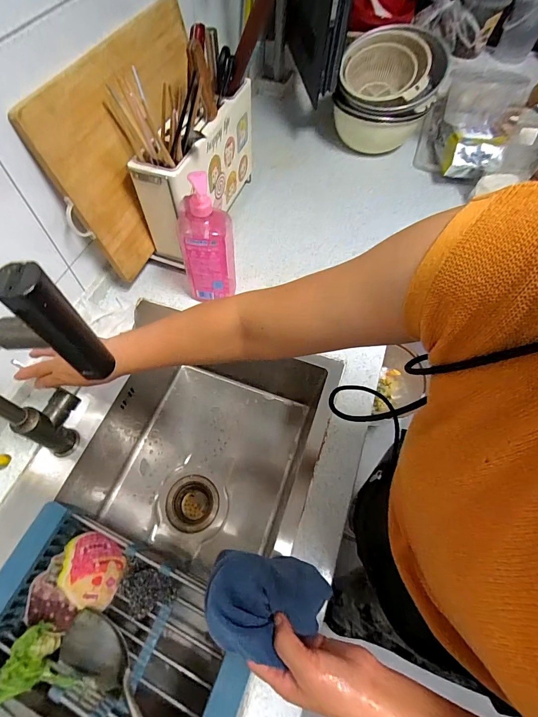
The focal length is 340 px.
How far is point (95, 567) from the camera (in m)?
0.529
